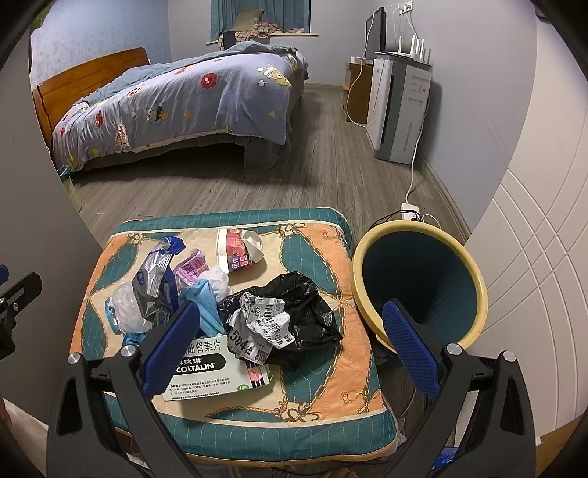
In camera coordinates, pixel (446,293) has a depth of fifteen inches.
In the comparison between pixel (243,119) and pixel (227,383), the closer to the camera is pixel (227,383).
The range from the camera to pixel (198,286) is eleven inches.
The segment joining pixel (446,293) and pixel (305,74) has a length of ninety-three inches.
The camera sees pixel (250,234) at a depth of fifteen inches.
